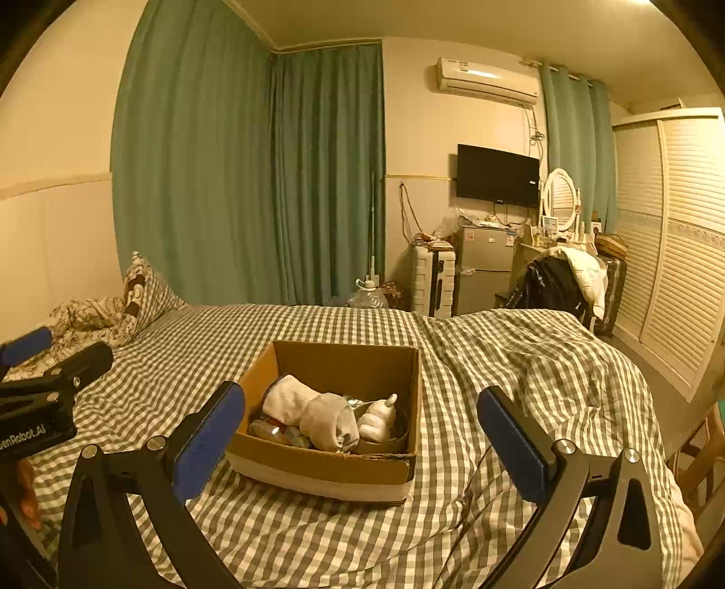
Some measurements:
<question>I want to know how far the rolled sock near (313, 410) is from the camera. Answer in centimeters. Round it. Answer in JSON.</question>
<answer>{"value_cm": 28}</answer>
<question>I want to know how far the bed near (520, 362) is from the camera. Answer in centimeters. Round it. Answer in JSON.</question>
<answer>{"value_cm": 45}</answer>
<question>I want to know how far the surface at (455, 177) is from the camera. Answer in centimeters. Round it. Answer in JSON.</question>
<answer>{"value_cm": 196}</answer>
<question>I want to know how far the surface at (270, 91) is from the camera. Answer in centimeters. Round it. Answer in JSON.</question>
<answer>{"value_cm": 178}</answer>
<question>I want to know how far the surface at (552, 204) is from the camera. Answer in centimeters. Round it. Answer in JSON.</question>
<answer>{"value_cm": 183}</answer>
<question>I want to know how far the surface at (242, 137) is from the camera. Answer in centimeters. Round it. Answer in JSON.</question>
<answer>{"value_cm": 152}</answer>
